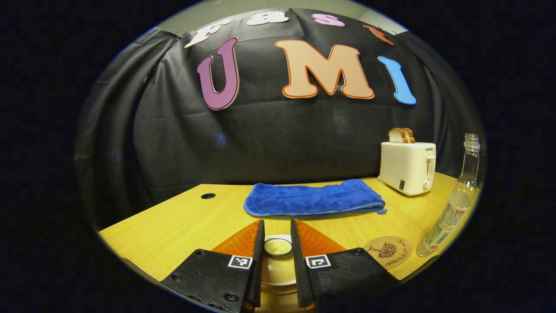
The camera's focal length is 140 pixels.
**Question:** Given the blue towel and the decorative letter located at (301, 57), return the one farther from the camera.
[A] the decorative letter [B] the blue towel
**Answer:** [A] the decorative letter

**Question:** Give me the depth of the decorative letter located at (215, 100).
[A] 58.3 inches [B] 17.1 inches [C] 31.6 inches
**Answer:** [B] 17.1 inches

